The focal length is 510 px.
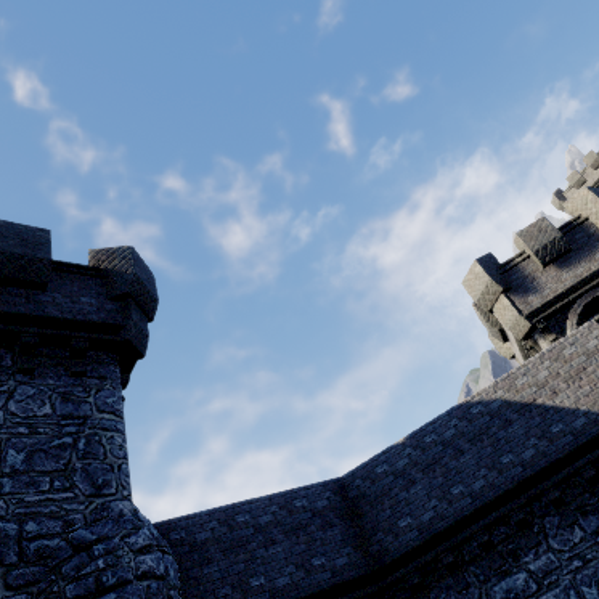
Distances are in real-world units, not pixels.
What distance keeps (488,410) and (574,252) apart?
900 cm

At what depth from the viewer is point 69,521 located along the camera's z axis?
10.2 m

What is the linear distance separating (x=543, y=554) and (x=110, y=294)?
40.7 ft

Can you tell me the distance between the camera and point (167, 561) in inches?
407

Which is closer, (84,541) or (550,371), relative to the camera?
(84,541)

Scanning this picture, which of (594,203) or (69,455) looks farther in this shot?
(594,203)

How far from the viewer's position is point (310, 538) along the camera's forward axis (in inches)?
521

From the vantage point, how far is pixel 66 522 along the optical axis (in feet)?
33.5

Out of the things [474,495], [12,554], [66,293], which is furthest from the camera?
[66,293]

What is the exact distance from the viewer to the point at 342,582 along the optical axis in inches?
495

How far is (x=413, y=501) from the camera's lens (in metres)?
13.2

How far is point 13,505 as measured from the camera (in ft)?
33.0

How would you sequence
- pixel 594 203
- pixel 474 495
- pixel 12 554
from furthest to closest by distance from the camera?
pixel 594 203 > pixel 474 495 > pixel 12 554

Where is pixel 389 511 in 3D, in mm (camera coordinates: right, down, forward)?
(2448, 5518, 13457)

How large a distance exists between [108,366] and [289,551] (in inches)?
245

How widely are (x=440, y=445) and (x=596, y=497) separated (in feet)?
12.8

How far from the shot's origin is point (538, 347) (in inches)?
724

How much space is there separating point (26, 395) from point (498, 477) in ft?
35.5

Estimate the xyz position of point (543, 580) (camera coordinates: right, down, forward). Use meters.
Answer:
(5.65, 6.44, 11.33)

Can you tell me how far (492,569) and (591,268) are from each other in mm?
11501

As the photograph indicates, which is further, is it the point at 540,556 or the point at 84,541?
the point at 540,556

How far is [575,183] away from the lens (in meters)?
49.4

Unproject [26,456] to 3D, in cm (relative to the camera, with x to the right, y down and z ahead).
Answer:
(-502, 294, 1077)
